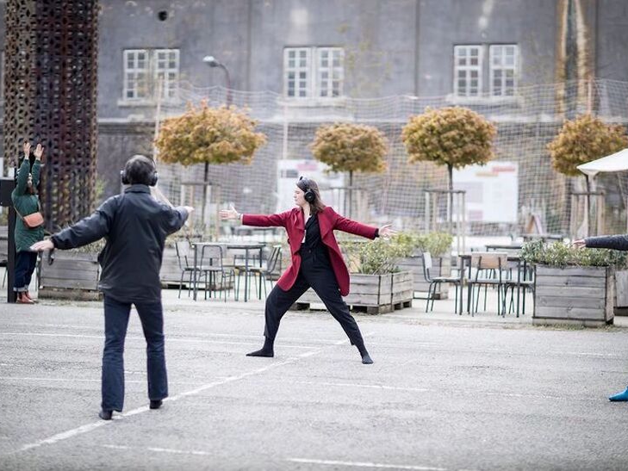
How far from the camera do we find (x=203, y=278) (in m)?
22.4

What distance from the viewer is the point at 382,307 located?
55.8 feet

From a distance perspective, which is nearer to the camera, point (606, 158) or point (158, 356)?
point (158, 356)

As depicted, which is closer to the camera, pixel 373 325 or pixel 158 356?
pixel 158 356

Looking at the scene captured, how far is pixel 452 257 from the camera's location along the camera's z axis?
83.0 feet

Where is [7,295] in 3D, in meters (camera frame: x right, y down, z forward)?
(-4.80, 0.94, 18.27)

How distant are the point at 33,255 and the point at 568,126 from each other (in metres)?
15.9

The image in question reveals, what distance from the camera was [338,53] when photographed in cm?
4219

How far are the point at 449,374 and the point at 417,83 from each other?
104 feet

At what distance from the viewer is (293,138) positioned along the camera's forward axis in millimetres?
42282

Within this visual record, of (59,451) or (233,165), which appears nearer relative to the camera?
(59,451)

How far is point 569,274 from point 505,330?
115 centimetres

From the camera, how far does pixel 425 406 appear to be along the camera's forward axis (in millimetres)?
8836

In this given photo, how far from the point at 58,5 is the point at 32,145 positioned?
8.01 ft

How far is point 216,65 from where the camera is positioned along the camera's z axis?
124ft

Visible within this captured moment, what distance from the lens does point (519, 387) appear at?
10023 mm

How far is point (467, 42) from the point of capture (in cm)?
4144

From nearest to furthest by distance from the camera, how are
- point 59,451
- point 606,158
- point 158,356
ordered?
1. point 59,451
2. point 158,356
3. point 606,158

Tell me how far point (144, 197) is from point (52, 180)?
12027mm

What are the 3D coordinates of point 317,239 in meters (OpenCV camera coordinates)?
(0.03, 0.04, 11.53)

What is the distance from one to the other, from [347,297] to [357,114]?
2565 centimetres

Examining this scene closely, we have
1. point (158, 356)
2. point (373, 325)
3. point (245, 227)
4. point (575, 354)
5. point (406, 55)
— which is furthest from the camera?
point (406, 55)

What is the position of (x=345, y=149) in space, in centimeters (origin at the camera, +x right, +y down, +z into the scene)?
(82, -228, 3091)
